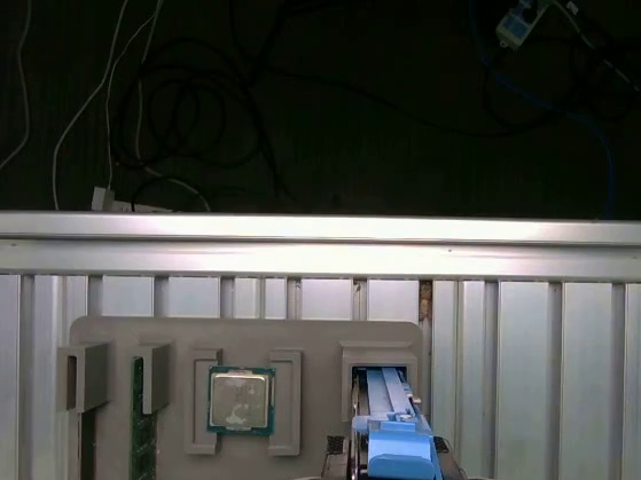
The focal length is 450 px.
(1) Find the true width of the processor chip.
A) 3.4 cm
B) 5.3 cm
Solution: A) 3.4 cm
